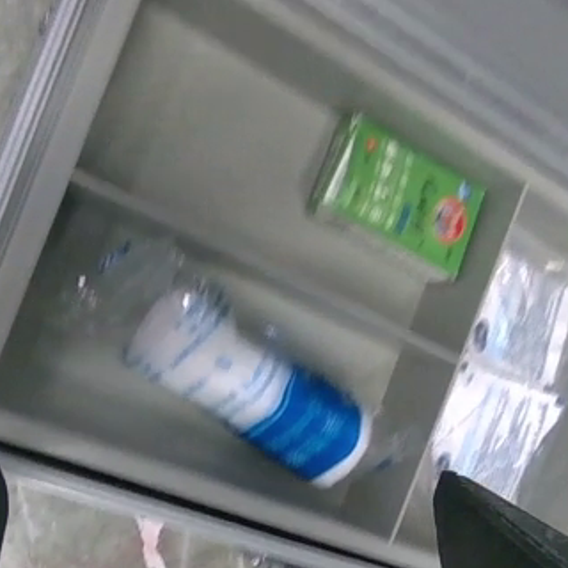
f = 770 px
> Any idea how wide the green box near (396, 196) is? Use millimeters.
37
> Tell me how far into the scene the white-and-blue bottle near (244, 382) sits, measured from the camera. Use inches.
9.1
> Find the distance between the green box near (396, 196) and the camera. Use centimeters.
25.6
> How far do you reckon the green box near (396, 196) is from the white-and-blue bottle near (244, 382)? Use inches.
3.3
